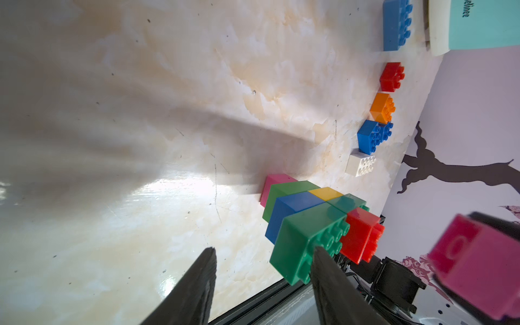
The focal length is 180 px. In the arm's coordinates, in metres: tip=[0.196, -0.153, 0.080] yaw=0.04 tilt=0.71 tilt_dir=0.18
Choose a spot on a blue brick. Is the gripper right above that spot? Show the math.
Blue brick: at (289, 204)
Going straight down, the gripper lands at: (204, 197)
Offset right in the picture ≈ 0.041 m
Offset up in the picture ≈ 0.003 m
Picture right, in the arm's axes = (cos(yaw), sin(yaw)) = (cos(0.04), sin(0.04)) = (0.999, 0.040)
Picture up, in the arm's axes = (-sin(yaw), cos(yaw)) = (-0.040, 0.999)
Move = offset right × picture right + offset up × picture up = 0.041 × (0.999, 0.040) + 0.003 × (-0.040, 0.999) = (0.041, 0.005) m
Target = tip + move = (0.196, -0.153) + (0.041, 0.005) = (0.237, -0.148) m
Length of the move = √(0.041² + 0.005²) = 0.041 m
Lined up (within 0.02 m)? 0.041 ≥ 0.02, so no
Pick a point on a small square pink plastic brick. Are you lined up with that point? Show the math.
Small square pink plastic brick: at (474, 256)
Going straight down, the gripper lands at: (204, 197)
Offset right in the picture ≈ 0.069 m
Offset up in the picture ≈ 0.011 m, ignoring height (the point only appears below the landing spot because of the viewpoint)
Picture right, in the arm's axes = (cos(yaw), sin(yaw)) = (cos(0.04), sin(0.04)) = (0.999, 0.040)
Picture up, in the arm's axes = (-sin(yaw), cos(yaw)) = (-0.040, 0.999)
Move = offset right × picture right + offset up × picture up = 0.069 × (0.999, 0.040) + 0.011 × (-0.040, 0.999) = (0.068, 0.014) m
Target = tip + move = (0.196, -0.153) + (0.068, 0.014) = (0.264, -0.139) m
Length of the move = √(0.068² + 0.014²) = 0.069 m
Lined up (within 0.02 m)? 0.069 ≥ 0.02, so no
